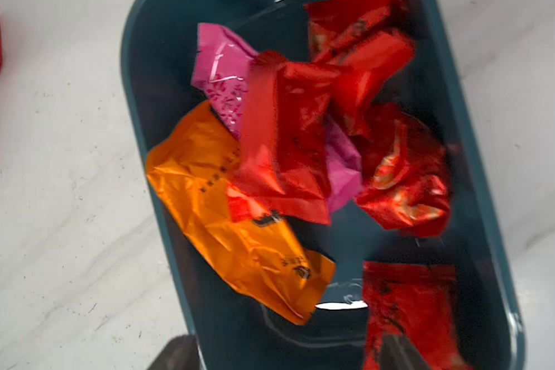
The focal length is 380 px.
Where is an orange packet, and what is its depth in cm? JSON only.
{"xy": [256, 257], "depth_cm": 21.9}
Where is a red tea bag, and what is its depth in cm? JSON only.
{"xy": [405, 196], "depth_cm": 18.1}
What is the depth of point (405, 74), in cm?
21.8
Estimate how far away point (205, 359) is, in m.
0.201
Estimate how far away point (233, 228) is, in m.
0.212
